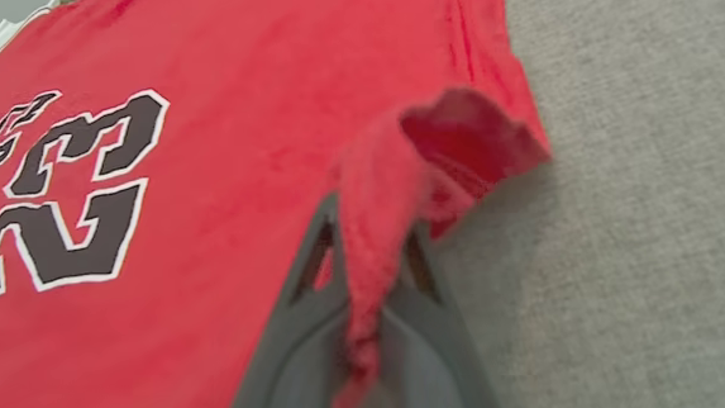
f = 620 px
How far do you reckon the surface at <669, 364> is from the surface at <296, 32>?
16.6 centimetres.
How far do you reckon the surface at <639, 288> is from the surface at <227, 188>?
12.4 centimetres.
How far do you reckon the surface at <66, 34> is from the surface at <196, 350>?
24.8 centimetres.
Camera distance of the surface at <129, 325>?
18.4 centimetres.
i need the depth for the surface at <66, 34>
34.0 centimetres.
